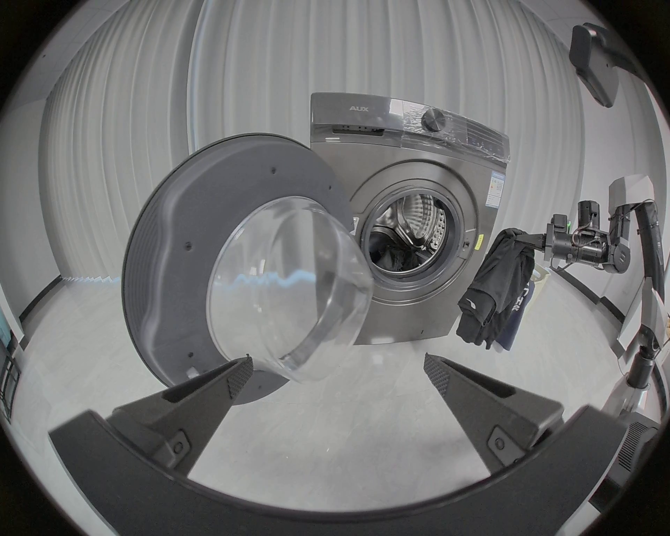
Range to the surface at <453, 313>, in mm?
That's 651 mm.
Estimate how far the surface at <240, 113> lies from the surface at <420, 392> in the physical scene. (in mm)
approx 1436 mm
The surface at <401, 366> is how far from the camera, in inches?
It's about 24.7 in away.
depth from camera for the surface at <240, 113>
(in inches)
Maybe 25.9 in.
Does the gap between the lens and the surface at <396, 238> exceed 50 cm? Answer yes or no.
Yes
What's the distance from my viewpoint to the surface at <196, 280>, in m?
Maybe 0.150 m.
